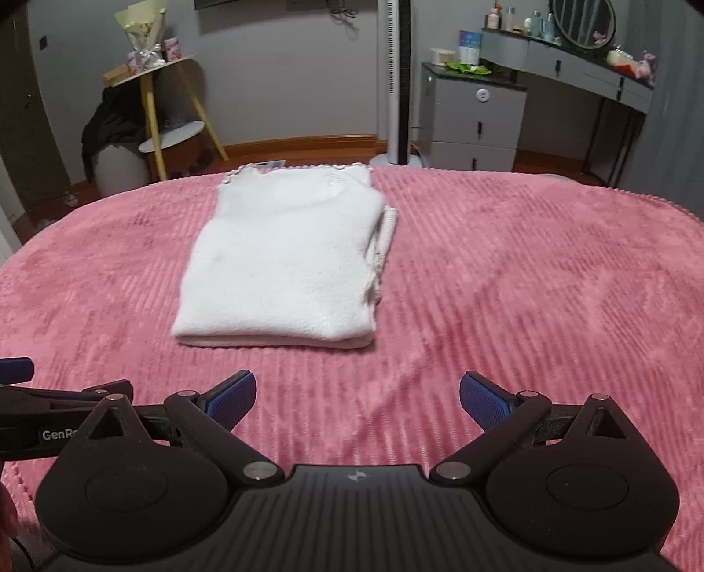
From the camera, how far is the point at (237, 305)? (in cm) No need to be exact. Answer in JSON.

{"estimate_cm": 27}

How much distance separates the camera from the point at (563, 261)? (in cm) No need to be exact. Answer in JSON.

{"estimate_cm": 34}

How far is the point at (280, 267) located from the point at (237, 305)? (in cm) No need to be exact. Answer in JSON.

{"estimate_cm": 5}

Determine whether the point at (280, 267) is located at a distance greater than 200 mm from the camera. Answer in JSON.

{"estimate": true}

